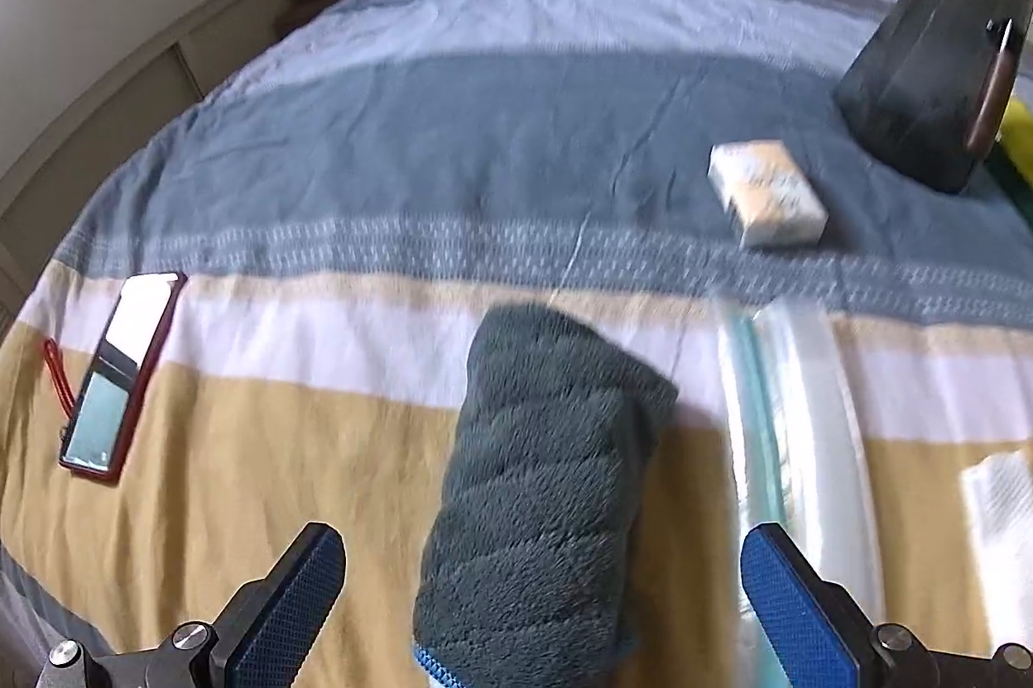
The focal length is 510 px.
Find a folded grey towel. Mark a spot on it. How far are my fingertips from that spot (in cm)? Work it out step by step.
Where the fingertips would meet: pixel (537, 524), depth: about 13.1 cm
Folded grey towel: pixel (544, 494), depth: about 17.1 cm
Forward = object depth - fingertip depth = 17.1 - 13.1 = 4.0 cm
Right of the fingertips: about 0.2 cm
Down from the fingertips: about 0.0 cm
Total distance = sqrt(forward^2 + right^2 + down^2) = sqrt(4.0^2 + 0.2^2 + 0.0^2) = 4.0 cm
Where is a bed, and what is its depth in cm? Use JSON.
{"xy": [535, 105], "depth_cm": 36.3}
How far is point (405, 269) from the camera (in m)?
0.274
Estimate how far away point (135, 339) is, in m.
0.279
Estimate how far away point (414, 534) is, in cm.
20.8
